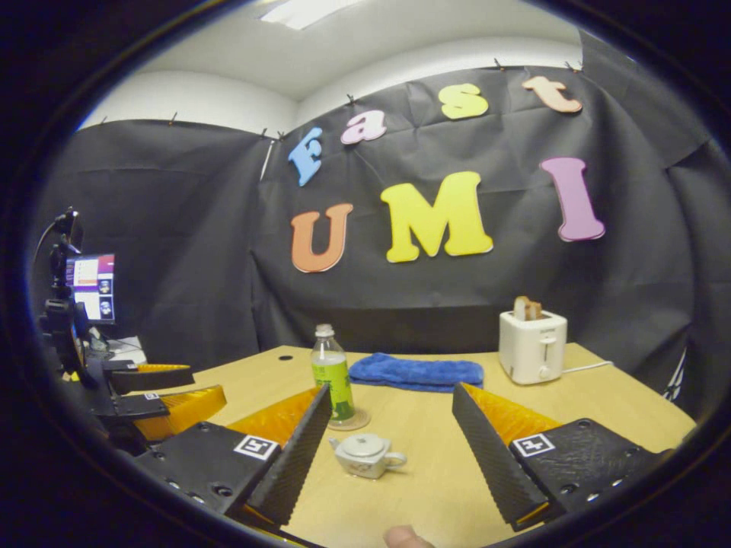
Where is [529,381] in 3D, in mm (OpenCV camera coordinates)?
(336, 258, 378)

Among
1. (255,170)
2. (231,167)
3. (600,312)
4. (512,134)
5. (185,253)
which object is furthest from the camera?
(255,170)

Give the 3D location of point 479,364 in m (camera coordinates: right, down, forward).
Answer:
(0.285, 0.263, 0.535)

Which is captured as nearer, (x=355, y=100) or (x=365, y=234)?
(x=365, y=234)

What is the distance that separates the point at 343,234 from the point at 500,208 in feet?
1.857

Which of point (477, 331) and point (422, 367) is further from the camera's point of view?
point (477, 331)

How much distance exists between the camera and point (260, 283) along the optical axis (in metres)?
1.115

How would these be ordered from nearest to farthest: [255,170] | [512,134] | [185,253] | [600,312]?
[600,312], [512,134], [185,253], [255,170]

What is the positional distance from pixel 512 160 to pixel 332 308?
87.0cm

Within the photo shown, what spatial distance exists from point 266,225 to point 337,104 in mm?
970

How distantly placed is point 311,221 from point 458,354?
0.816 meters

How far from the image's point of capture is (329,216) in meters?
0.964

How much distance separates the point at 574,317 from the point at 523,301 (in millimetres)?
233

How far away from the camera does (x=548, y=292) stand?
0.548 m

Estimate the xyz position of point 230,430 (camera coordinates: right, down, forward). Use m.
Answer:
(-0.057, 0.069, 0.067)

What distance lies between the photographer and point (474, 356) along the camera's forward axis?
639 millimetres

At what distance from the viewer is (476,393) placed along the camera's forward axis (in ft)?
0.366

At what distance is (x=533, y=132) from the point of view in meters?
0.554

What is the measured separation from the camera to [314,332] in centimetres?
92.5

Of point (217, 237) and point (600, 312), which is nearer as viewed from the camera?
point (600, 312)

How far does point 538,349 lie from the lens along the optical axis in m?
0.378

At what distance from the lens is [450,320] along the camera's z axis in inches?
27.29

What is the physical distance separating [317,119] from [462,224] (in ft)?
3.788
